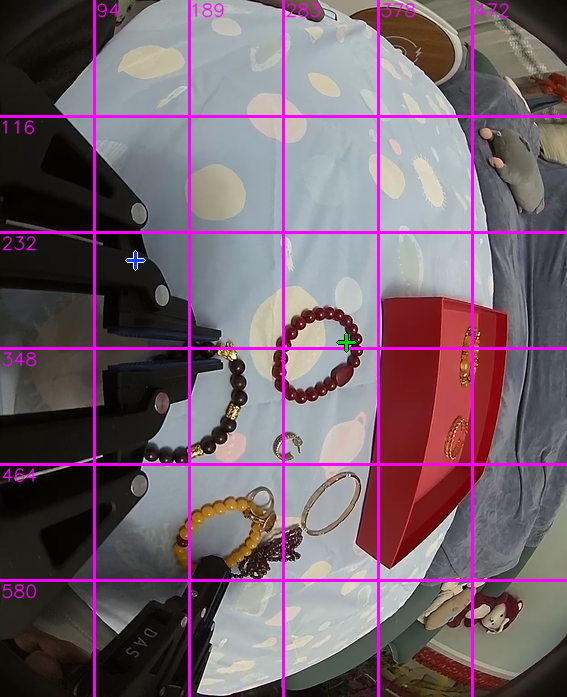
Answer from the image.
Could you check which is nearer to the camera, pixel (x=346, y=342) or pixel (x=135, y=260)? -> Pixel (x=135, y=260).
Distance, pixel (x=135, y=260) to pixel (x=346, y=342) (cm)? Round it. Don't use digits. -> Fourteen centimetres.
